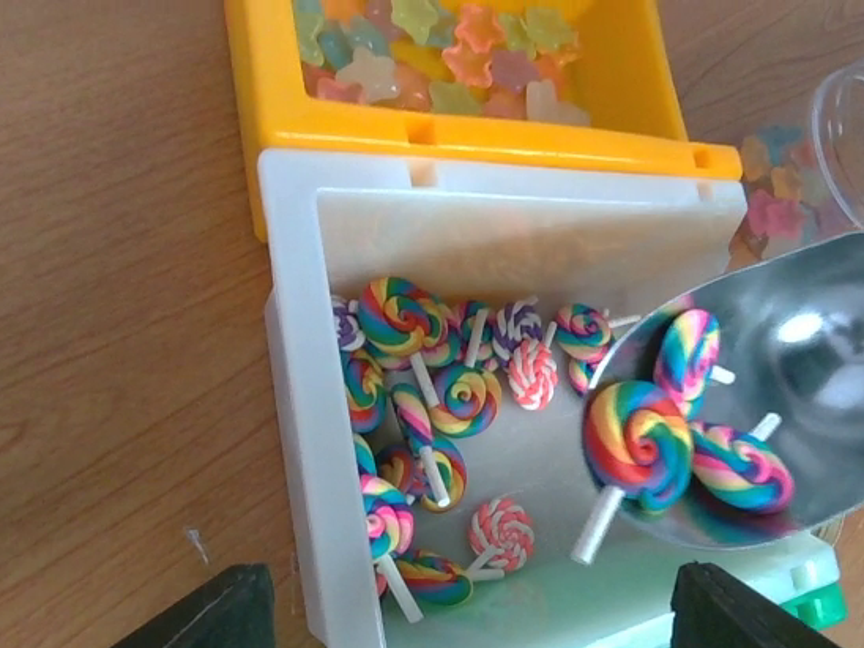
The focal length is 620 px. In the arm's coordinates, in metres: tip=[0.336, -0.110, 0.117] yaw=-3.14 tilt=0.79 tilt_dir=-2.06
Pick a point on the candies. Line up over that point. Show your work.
Candies: at (445, 41)
Going straight down, the gripper lands at: (326, 567)
Gap right in the image ≈ 0.031 m
Gap up in the image ≈ 0.195 m
Image right, in the arm's axes = (cos(yaw), sin(yaw)) = (cos(-3.14), sin(-3.14)) = (-1.000, -0.002)
Image up, in the arm's axes = (-sin(yaw), cos(yaw)) = (0.002, -1.000)
Move = gap right · image right + gap up · image up = 0.031 · (-1.000, -0.002) + 0.195 · (0.002, -1.000) = (-0.031, -0.195) m
Goal = tip + move = (0.336, -0.110) + (-0.031, -0.195) = (0.305, -0.305) m
Length of the move = √((-0.031)² + (-0.195)²) = 0.197 m
Lined up already (within 0.02 m)? 0.197 ≥ 0.02, so no
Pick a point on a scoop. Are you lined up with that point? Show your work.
Scoop: at (825, 394)
Going straight down, the gripper lands at: (326, 567)
Gap right in the image ≈ 0.107 m
Gap up in the image ≈ 0.046 m
Image right, in the arm's axes = (cos(yaw), sin(yaw)) = (cos(-3.14), sin(-3.14)) = (-1.000, -0.002)
Image up, in the arm's axes = (-sin(yaw), cos(yaw)) = (0.002, -1.000)
Move = gap right · image right + gap up · image up = 0.107 · (-1.000, -0.002) + 0.046 · (0.002, -1.000) = (-0.107, -0.046) m
Goal = tip + move = (0.336, -0.110) + (-0.107, -0.046) = (0.229, -0.156) m
Length of the move = √((-0.107)² + (-0.046)²) = 0.116 m
Lined up (within 0.02 m)? 0.116 ≥ 0.02, so no
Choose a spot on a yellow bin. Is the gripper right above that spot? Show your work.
Yellow bin: at (445, 141)
Going straight down, the gripper lands at: (326, 567)
Gap right in the image ≈ 0.003 m
Gap up in the image ≈ 0.098 m
Image right, in the arm's axes = (cos(yaw), sin(yaw)) = (cos(-3.14), sin(-3.14)) = (-1.000, -0.002)
Image up, in the arm's axes = (-sin(yaw), cos(yaw)) = (0.002, -1.000)
Move = gap right · image right + gap up · image up = 0.003 · (-1.000, -0.002) + 0.098 · (0.002, -1.000) = (-0.003, -0.098) m
Goal = tip + move = (0.336, -0.110) + (-0.003, -0.098) = (0.333, -0.208) m
Length of the move = √((-0.003)² + (-0.098)²) = 0.098 m
Lined up (within 0.02 m)? 0.098 ≥ 0.02, so no
